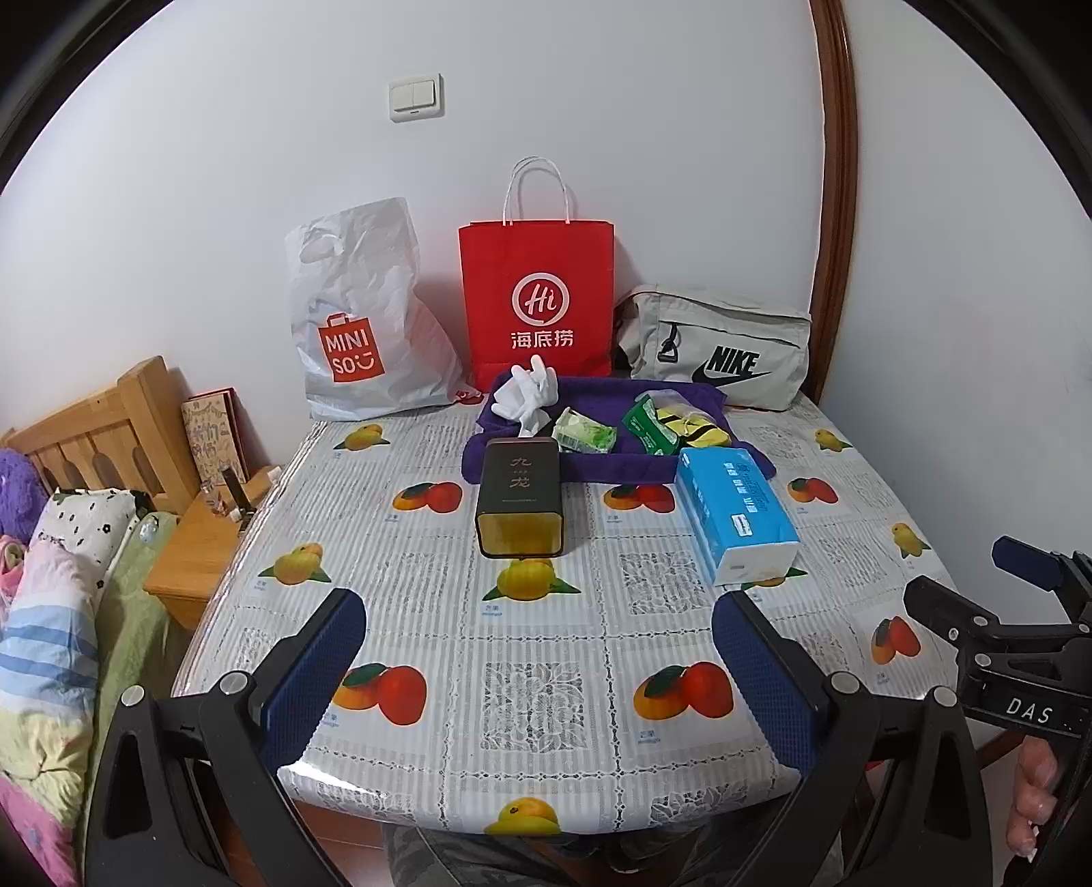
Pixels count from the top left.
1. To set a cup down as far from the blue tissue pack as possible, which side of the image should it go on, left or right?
Left
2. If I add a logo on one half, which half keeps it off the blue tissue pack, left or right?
Left
